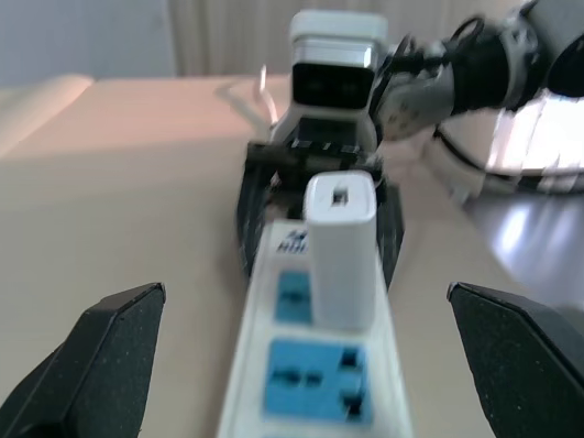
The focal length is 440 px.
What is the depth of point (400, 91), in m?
0.28
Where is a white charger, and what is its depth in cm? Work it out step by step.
Pixel: (339, 198)
Edges: (340, 172), (340, 328)
Span in pixels = 328 - 172 = 156 px
Real span ≈ 5.8 cm
Depth = focal length · real span / span in pixels = 440 · 5.8 / 156 = 16.4 cm
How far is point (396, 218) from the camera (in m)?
0.23
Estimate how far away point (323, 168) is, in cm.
24.5
